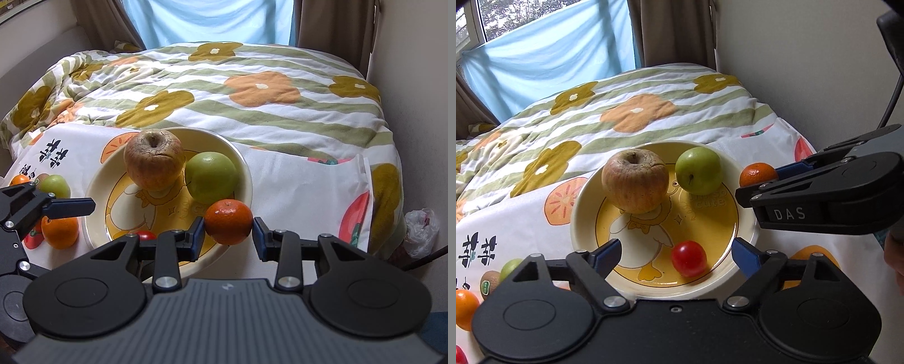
(1) Estimate the real-world distance between the point at (x=176, y=131) and the orange mandarin at pixel (x=228, y=221).
Solution: roughly 18.5 cm
(2) Farther one, the orange mandarin at pixel (x=228, y=221) or the green fruit at pixel (x=212, y=176)?
Solution: Probably the green fruit.
(3) Which is closer to where the photo was taken from, the point at (x=140, y=88) or the wrinkled apple at pixel (x=154, y=161)?
Solution: The wrinkled apple at pixel (x=154, y=161) is nearer the lens.
(4) For this image, determine the depth of the point at (x=176, y=131).
Solution: Looks like 27.7 cm.
(5) Depth reading at the point at (x=216, y=235)?
Solution: Close to 13.2 cm.
(6) what is distance of the point at (x=225, y=25) to the camera
Solution: 121.9 cm from the camera.
(7) Depth of the point at (x=115, y=105) from the viewer?
Solution: Its depth is about 78.7 cm.
(8) Report the depth value at the point at (x=134, y=126).
Solution: Its depth is about 64.7 cm.
